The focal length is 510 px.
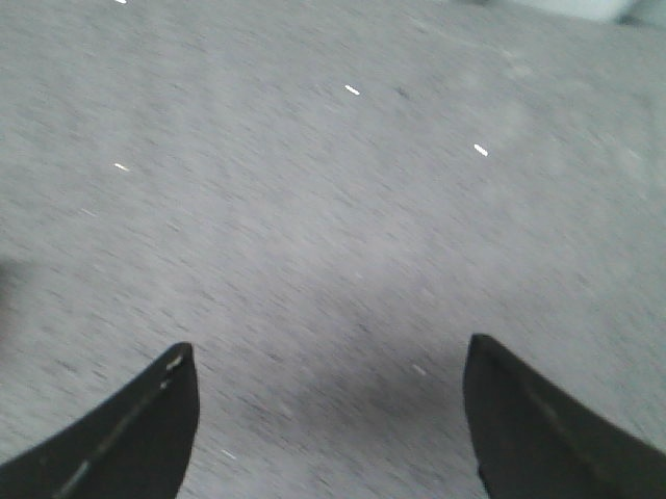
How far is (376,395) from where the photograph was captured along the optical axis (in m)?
0.316

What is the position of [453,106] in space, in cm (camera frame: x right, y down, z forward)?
(10.2, -10.8, 42.3)

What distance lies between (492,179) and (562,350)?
13.5 cm

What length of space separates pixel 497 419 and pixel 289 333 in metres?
0.235

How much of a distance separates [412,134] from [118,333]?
255mm

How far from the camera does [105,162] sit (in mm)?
349

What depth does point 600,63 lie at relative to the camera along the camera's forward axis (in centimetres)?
47.4

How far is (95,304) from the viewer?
12.19 inches

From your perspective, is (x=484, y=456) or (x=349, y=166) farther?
(x=349, y=166)

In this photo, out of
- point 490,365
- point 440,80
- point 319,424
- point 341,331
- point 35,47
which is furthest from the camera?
point 440,80

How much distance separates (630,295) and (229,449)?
29.9 cm

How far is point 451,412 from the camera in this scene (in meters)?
0.320

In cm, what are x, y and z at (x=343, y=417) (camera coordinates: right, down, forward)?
(0.9, 10.8, 30.8)

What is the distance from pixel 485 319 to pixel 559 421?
0.925ft

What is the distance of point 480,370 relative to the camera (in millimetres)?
103

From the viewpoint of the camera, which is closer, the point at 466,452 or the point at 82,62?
the point at 466,452

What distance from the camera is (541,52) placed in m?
0.467

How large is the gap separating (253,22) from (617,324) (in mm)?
362

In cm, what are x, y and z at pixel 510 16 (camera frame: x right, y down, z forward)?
(16.8, -20.6, 48.0)

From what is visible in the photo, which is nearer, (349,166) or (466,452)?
(466,452)

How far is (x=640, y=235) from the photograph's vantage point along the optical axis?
1.317 ft

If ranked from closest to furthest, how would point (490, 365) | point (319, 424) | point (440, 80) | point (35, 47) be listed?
1. point (490, 365)
2. point (319, 424)
3. point (35, 47)
4. point (440, 80)

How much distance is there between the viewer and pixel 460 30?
461 mm
